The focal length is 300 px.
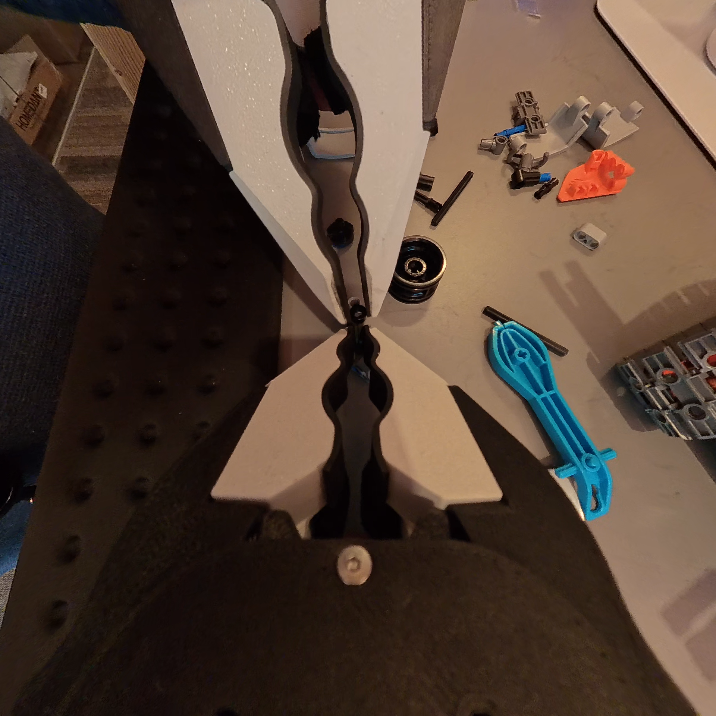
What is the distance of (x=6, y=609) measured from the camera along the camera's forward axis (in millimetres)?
113

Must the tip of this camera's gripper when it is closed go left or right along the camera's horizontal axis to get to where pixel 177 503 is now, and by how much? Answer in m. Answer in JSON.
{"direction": "left", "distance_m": 0.038}

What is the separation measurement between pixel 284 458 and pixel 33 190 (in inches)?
7.56

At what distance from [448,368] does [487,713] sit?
0.132 metres

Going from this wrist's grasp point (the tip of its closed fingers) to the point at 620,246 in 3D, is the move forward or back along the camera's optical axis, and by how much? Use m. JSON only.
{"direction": "forward", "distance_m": 0.026}

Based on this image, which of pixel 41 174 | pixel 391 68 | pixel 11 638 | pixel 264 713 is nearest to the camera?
pixel 264 713

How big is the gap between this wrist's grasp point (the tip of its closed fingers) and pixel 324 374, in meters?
0.058

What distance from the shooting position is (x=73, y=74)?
5.798 feet

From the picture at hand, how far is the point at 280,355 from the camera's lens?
16.2 cm

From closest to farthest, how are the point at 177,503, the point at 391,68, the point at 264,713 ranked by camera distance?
the point at 264,713, the point at 177,503, the point at 391,68

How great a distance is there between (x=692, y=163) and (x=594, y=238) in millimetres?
104

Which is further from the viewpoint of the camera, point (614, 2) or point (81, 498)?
point (614, 2)

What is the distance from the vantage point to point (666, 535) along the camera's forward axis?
0.134m

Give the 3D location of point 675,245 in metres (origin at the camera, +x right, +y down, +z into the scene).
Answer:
(0.188, -0.067, 0.178)

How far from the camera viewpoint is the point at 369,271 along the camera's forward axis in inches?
4.32

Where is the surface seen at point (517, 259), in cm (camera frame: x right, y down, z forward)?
(9.4, -5.8, 17.7)

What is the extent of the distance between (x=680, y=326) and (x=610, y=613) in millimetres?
187

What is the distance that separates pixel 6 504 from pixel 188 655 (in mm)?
165

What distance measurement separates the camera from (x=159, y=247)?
6.21 inches

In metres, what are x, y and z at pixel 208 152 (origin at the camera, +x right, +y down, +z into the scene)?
(-0.088, -0.121, 0.176)

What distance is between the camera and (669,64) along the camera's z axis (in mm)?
219

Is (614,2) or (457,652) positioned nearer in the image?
(457,652)

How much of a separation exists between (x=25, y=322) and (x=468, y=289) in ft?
0.714

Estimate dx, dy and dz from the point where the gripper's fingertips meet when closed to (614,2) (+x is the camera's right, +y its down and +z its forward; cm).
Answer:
(20.5, -27.0, 8.8)

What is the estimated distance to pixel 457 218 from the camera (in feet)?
0.612

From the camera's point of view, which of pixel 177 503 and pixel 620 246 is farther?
pixel 620 246

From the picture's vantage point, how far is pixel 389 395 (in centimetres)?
9.3
